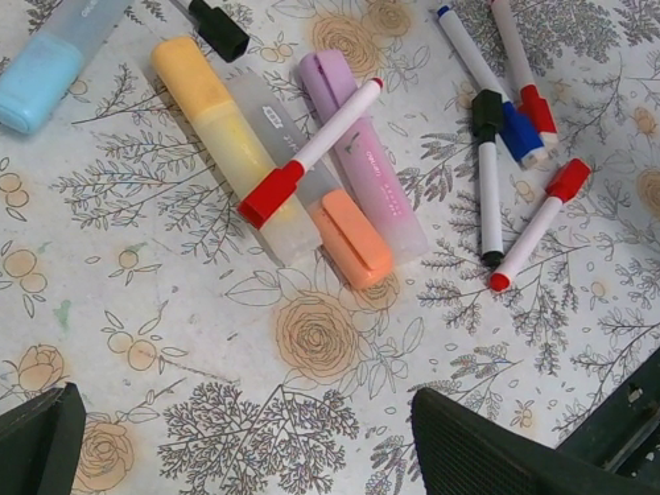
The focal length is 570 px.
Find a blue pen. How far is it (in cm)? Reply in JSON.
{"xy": [25, 93], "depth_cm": 23.0}
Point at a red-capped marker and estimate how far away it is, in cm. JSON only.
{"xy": [569, 178], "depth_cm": 31.5}
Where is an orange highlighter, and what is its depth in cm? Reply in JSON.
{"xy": [355, 247], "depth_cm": 25.4}
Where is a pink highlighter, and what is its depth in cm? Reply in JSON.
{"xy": [325, 71], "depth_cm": 28.0}
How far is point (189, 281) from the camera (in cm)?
24.5
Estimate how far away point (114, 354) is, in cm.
22.6
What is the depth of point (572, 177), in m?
0.32
